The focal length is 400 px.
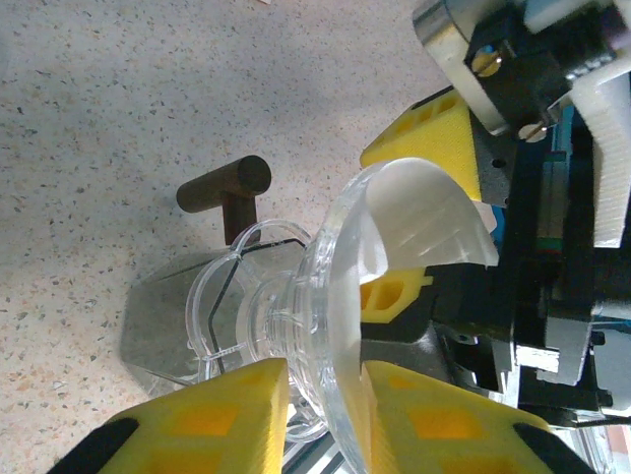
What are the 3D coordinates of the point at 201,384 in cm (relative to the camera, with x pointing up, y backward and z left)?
(-2.8, -7.6, 2.2)

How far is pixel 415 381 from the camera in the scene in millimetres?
77

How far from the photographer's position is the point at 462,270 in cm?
11.0

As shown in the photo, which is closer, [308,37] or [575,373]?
[575,373]

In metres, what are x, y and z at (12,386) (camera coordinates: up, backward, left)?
(-0.070, -0.185, 0.142)

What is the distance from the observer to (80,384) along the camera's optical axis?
0.667 feet

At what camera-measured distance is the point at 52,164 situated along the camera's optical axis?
0.694 ft

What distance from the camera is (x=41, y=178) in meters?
0.207

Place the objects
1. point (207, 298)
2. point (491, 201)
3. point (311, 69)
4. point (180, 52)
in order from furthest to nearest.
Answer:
point (311, 69)
point (180, 52)
point (491, 201)
point (207, 298)

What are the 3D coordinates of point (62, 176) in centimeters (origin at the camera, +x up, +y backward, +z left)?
(3.3, -21.4, 13.8)

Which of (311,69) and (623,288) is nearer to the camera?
(623,288)

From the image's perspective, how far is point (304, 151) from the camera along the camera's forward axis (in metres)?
0.347

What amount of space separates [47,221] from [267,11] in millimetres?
255

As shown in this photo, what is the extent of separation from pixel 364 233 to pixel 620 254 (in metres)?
0.073

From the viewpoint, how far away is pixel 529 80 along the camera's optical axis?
0.080m

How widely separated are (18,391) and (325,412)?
0.172 m

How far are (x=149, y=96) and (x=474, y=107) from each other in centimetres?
22.8

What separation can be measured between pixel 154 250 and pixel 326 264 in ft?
0.581

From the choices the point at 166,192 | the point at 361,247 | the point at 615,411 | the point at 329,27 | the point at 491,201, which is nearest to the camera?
the point at 361,247

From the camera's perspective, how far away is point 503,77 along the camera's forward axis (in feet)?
0.269

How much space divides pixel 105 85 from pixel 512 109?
0.236m

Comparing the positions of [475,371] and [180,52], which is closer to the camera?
[475,371]

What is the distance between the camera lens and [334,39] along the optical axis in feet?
1.333
